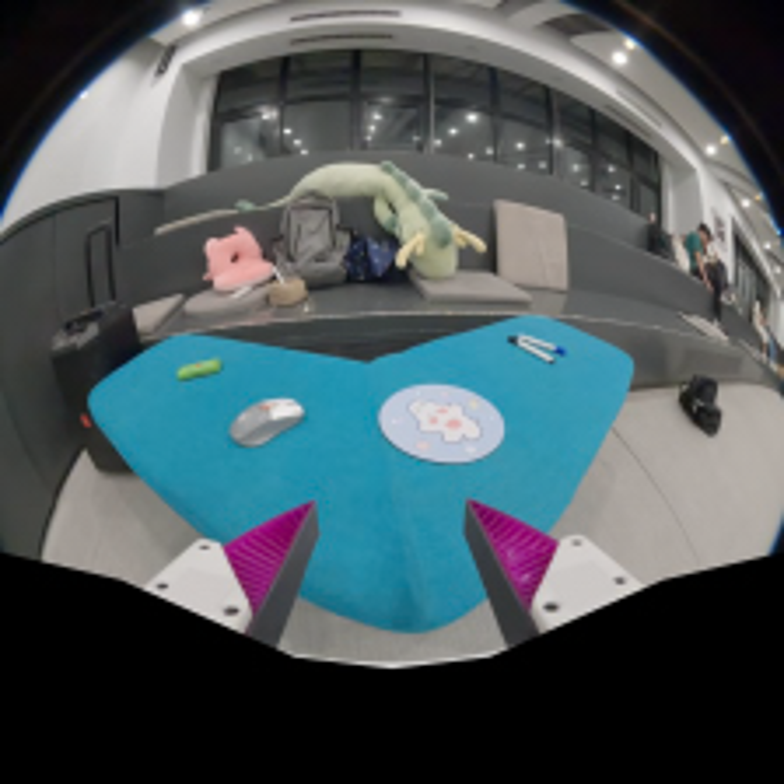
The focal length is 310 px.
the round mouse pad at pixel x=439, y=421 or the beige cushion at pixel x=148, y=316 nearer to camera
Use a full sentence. Comparing the round mouse pad at pixel x=439, y=421 with the beige cushion at pixel x=148, y=316, the nearer to the camera is the round mouse pad.
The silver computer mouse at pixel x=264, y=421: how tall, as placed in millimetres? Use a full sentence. In this pose, the height of the silver computer mouse at pixel x=264, y=421 is 38 millimetres.
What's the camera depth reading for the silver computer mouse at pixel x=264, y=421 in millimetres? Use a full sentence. The image puts the silver computer mouse at pixel x=264, y=421 at a depth of 431 millimetres.
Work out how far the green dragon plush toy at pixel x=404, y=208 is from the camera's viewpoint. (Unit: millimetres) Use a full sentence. From the viewpoint of this photo, the green dragon plush toy at pixel x=404, y=208 is 1146 millimetres away.
